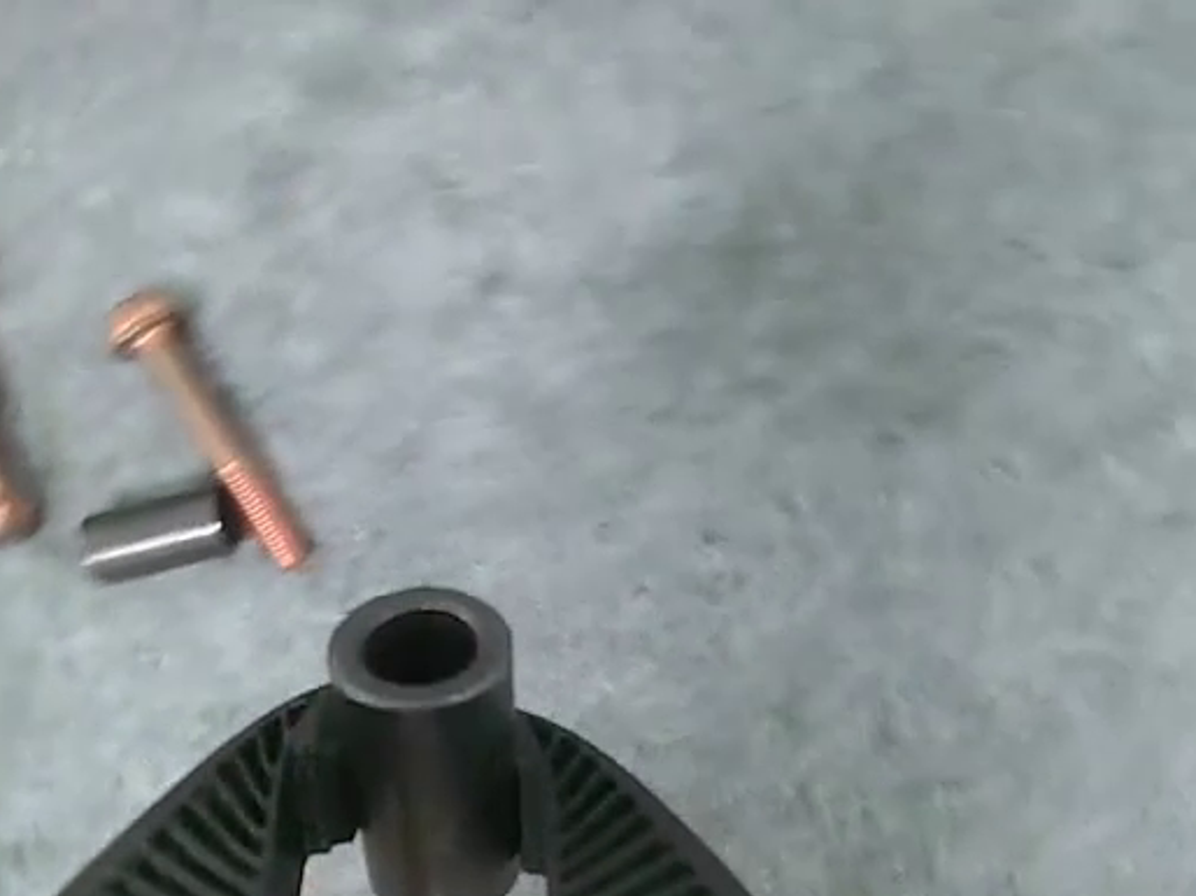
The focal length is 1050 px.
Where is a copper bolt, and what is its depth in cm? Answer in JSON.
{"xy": [145, 320], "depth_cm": 25.0}
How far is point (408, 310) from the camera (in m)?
0.261
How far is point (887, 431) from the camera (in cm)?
25.3
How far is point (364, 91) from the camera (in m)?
0.260
